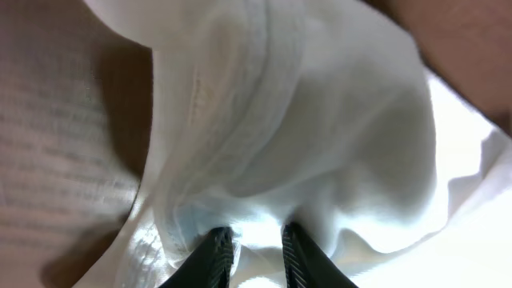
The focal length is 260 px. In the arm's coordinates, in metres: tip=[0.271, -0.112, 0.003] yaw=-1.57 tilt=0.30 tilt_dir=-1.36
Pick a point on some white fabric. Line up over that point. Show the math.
White fabric: at (258, 165)
Spot straight below the gripper: (254, 236)
Gap right in the image ≈ 0.001 m
Gap up in the image ≈ 0.029 m
Image right, in the arm's axes = (cos(yaw), sin(yaw)) = (cos(-1.57), sin(-1.57)) = (0.001, -1.000)
Image up, in the arm's axes = (-sin(yaw), cos(yaw)) = (1.000, 0.001)
Move = gap right × image right + gap up × image up = 0.001 × (0.001, -1.000) + 0.029 × (1.000, 0.001) = (0.029, -0.001) m
New position = tip + move = (0.271, -0.112) + (0.029, -0.001) = (0.300, -0.113) m
Length of the move = √(0.029² + (-0.001)²) = 0.029 m
Lined up before moving (within 0.02 m)? 0.029 ≥ 0.02, so no
